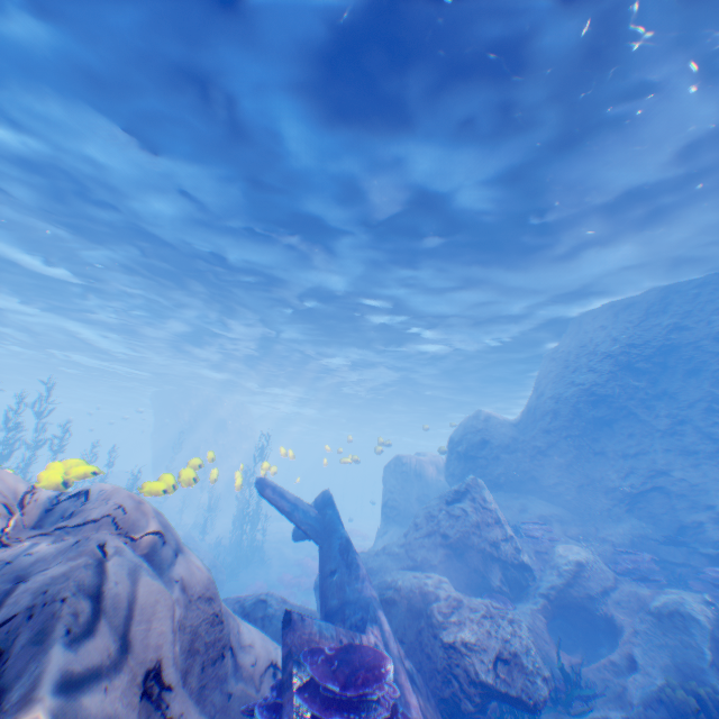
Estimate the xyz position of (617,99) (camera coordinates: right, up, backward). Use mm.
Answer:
(5499, 5547, -7668)

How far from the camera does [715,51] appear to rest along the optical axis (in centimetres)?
672

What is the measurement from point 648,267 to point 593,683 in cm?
1264

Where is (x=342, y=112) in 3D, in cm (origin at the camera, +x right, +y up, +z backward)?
(-41, 581, -848)

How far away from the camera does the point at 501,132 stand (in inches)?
337

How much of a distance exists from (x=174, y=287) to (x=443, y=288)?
41.6 feet

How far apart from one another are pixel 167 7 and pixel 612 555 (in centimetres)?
1845

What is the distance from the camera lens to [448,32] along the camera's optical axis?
681 centimetres

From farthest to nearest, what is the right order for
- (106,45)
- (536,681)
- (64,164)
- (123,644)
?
1. (64,164)
2. (106,45)
3. (536,681)
4. (123,644)

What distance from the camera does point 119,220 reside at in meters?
13.0

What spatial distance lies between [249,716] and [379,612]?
118 inches

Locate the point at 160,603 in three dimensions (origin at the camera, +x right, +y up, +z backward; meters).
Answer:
(-1.96, -2.40, -3.54)

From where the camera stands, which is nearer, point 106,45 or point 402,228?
point 106,45

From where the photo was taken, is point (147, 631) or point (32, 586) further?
point (147, 631)

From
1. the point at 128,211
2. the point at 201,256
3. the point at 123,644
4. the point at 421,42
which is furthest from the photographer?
the point at 201,256

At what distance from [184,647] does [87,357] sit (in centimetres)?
3415

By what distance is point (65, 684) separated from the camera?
7.59 feet

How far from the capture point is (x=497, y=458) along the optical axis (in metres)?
15.8

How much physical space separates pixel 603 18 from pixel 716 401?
12.7 m

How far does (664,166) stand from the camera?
905 centimetres

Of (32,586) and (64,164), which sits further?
(64,164)

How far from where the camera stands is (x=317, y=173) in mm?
10211

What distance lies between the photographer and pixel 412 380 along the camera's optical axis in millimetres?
28578
